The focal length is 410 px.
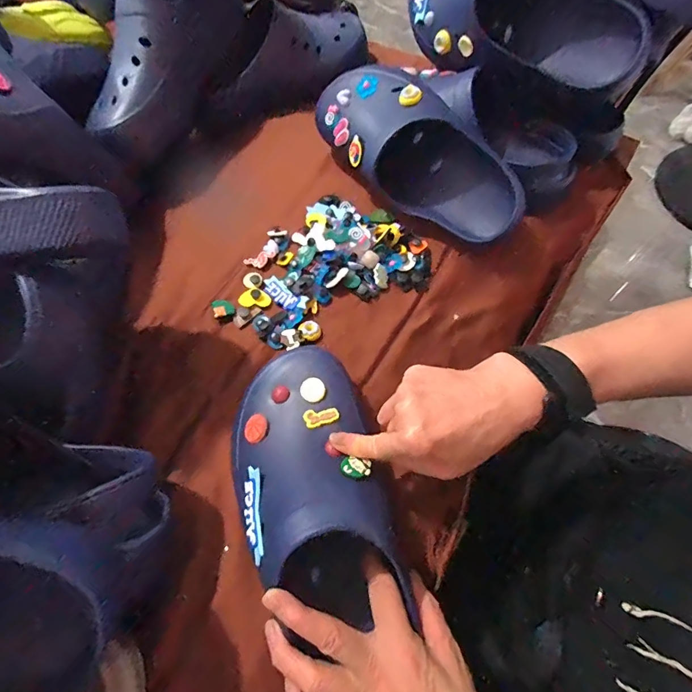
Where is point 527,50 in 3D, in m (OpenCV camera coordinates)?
(0.202, -0.330, 0.457)

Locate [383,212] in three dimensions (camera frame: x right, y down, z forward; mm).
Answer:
(47, -167, 514)

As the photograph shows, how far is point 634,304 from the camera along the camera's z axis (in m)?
1.057

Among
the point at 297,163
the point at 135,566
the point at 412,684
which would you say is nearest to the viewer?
the point at 412,684

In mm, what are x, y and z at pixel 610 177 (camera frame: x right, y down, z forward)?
(324, -207, 504)

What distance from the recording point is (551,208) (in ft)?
1.624

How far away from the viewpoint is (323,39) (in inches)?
22.71

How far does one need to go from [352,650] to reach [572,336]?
0.264 m

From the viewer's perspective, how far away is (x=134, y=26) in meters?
0.462

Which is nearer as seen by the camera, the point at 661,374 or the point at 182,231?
the point at 661,374

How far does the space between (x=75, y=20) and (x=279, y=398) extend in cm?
62.3

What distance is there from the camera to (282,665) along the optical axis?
26.5 centimetres

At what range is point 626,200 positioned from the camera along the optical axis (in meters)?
1.252

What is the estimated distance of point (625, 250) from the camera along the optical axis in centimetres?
118.4

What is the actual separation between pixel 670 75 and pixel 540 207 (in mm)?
1372

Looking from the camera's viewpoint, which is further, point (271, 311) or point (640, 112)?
point (640, 112)

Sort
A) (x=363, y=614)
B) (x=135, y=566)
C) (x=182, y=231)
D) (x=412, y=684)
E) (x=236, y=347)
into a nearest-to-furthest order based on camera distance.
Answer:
(x=412, y=684), (x=363, y=614), (x=135, y=566), (x=236, y=347), (x=182, y=231)

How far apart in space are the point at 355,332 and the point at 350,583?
235 mm

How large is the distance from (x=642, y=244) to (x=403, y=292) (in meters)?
1.104

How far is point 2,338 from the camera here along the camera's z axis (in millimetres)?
333

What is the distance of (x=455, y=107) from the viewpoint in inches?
18.24

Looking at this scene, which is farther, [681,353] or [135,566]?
[135,566]

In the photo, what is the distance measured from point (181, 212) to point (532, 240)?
43.7cm
